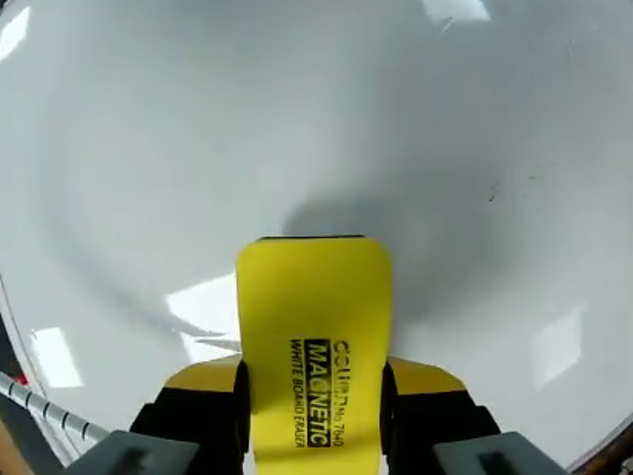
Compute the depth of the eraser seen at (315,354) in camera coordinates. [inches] 3.7 inches.
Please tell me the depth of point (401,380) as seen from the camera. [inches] 3.4 inches.
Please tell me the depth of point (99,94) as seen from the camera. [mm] 145 millimetres.
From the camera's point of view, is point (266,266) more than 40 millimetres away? Yes.
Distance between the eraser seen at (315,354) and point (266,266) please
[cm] 3.1 centimetres.
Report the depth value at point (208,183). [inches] 5.8 inches.
